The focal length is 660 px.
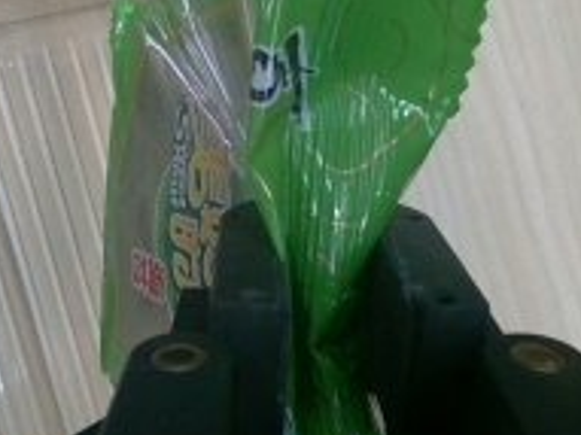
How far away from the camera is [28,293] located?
25.8cm

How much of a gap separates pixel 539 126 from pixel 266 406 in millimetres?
266

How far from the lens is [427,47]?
0.08 meters

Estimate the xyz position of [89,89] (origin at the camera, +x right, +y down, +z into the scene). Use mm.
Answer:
(-80, -51, 261)

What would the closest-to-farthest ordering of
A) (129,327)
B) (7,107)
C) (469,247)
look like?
(129,327)
(7,107)
(469,247)

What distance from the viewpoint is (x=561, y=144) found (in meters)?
0.31

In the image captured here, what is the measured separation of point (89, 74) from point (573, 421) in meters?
0.24

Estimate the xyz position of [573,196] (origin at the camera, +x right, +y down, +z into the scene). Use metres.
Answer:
(0.131, -0.010, 0.312)

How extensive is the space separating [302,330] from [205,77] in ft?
0.17

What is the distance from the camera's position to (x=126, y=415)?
62 millimetres

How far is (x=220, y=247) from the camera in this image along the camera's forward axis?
0.09m

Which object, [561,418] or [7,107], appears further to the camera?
[7,107]

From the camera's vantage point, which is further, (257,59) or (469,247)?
(469,247)

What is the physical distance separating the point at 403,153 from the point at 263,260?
2.3 centimetres

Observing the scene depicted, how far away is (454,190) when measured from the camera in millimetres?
298

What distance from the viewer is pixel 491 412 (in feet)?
0.23

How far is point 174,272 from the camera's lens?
15.1 centimetres

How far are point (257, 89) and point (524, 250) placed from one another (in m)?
0.25

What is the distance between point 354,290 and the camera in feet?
0.30

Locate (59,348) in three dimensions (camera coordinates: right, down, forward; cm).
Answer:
(-9.3, 5.2, 26.1)

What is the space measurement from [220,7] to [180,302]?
47mm

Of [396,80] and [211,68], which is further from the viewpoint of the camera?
[211,68]

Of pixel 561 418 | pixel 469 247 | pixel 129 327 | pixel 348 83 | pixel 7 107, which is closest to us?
pixel 561 418
